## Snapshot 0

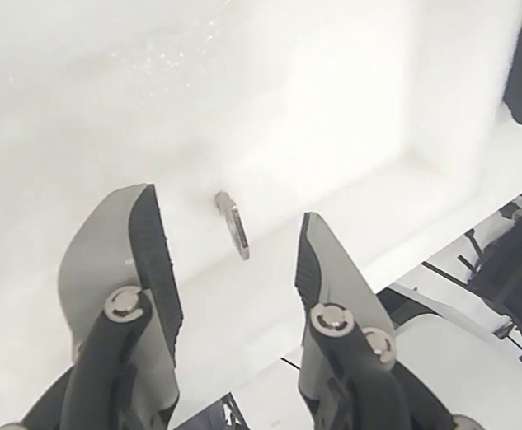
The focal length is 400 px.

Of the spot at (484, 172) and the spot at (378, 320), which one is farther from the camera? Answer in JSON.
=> {"estimate": "spot at (484, 172)"}
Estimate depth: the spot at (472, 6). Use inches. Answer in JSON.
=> {"estimate_in": 7.2}
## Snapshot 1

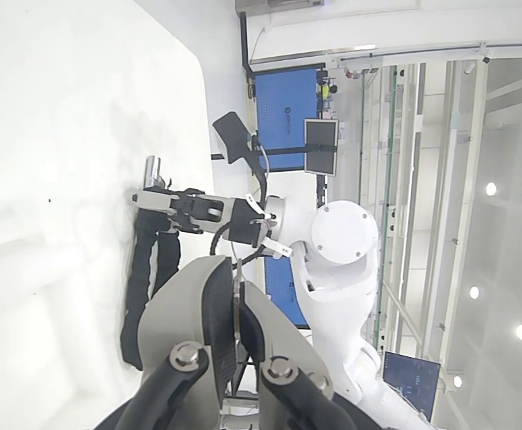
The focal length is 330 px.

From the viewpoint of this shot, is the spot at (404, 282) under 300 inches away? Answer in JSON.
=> {"estimate": true}
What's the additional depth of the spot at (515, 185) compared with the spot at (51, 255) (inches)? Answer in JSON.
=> {"estimate_in": 148.8}
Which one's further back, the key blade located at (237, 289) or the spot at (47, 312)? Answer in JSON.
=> {"estimate": "spot at (47, 312)"}
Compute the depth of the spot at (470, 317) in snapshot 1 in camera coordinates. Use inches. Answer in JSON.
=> {"estimate_in": 174.1}
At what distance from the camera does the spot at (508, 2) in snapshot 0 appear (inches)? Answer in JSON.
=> {"estimate_in": 7.6}
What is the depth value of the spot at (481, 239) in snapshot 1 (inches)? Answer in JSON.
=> {"estimate_in": 173.6}
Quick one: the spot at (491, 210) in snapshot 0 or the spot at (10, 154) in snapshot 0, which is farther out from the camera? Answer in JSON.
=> {"estimate": "spot at (491, 210) in snapshot 0"}
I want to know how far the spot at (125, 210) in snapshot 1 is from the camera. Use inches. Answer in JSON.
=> {"estimate_in": 15.8}
